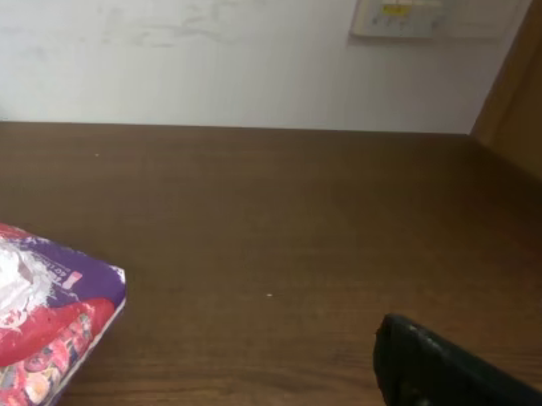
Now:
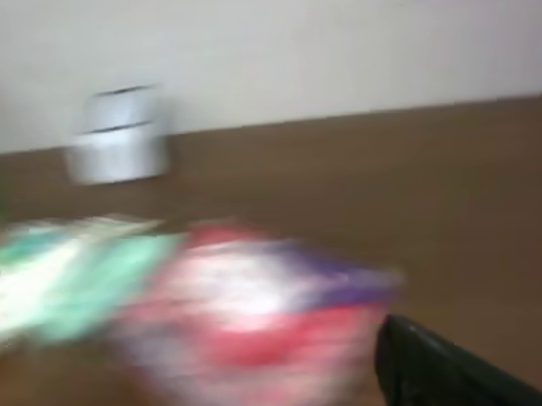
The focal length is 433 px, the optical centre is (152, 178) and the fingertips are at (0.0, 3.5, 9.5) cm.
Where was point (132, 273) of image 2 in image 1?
out of view
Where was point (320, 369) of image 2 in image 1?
[66, 362]
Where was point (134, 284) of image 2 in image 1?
out of view
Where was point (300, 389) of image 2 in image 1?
[40, 384]
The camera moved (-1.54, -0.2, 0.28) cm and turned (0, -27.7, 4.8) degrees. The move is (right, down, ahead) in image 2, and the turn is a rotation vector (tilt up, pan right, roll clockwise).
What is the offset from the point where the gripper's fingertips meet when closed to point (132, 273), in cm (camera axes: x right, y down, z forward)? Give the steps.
In image 1: out of view, so can't triangulate
Depth ≈ 34.5 cm
Right of the camera = (x - centre x) * depth / focal length = (132 - 152) * 34.5 / 433 = -1.6 cm
Down from the camera = (y - centre y) * depth / focal length = (273 - 178) * 34.5 / 433 = 7.6 cm
From the fingertips = (right, down, depth) - fingertips = (-1.6, 7.6, 34.5) - (0.0, 3.5, 9.5) = (-1.6, 4.1, 25.0) cm
If I closed now, would that point be between the fingertips? no
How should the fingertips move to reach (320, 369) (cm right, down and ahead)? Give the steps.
In image 1: (66, 362)
Lens distortion: small, but the shift is too small to rely on once the turn is undone
Depth ≈ 21.5 cm
Right of the camera = (x - centre x) * depth / focal length = (320 - 152) * 21.5 / 433 = 8.3 cm
Down from the camera = (y - centre y) * depth / focal length = (369 - 178) * 21.5 / 433 = 9.5 cm
From the fingertips = (right, down, depth) - fingertips = (8.3, 9.5, 21.5) - (0.0, 3.5, 9.5) = (8.3, 6.0, 12.0) cm
If I closed now, would that point be between the fingertips? no
